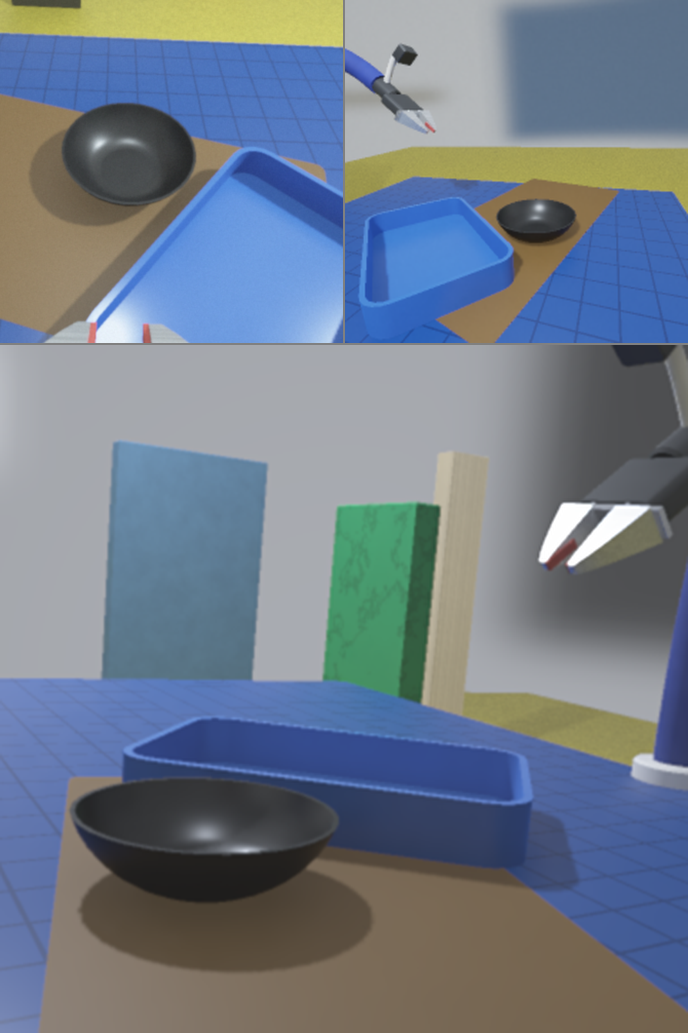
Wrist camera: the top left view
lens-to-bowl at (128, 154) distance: 479 millimeters
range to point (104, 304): 314 millimeters
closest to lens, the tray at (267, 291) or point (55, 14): The tray at (267, 291)
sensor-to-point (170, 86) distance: 587 millimeters
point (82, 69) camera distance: 582 millimeters
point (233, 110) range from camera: 573 millimeters
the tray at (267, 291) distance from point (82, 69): 427 millimeters
